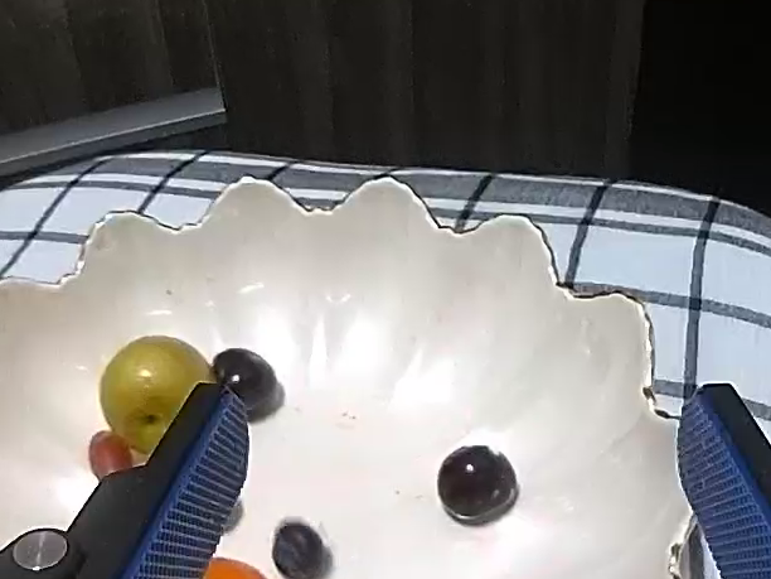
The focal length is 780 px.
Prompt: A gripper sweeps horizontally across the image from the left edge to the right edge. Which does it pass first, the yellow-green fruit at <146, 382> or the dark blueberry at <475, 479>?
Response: the yellow-green fruit

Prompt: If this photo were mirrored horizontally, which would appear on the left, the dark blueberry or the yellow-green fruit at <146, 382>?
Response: the dark blueberry

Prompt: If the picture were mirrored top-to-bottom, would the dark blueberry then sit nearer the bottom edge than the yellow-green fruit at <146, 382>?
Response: no

